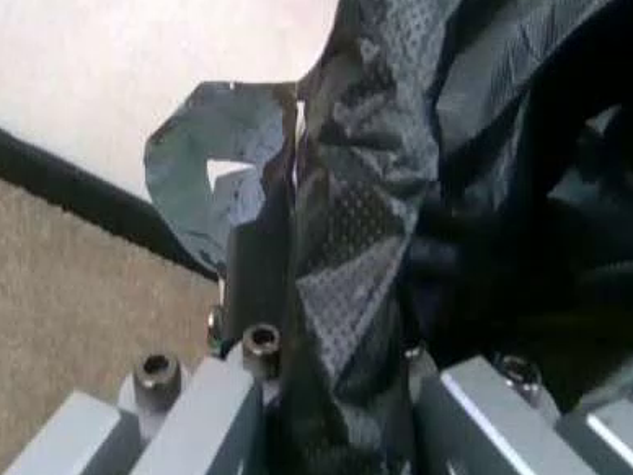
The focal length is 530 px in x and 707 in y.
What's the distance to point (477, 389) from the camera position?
85 millimeters

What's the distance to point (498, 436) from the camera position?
77 millimeters

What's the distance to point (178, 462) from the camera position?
69 millimeters

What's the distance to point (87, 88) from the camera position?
494 millimeters

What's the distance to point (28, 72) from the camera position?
473 millimeters

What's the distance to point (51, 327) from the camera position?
514 millimeters

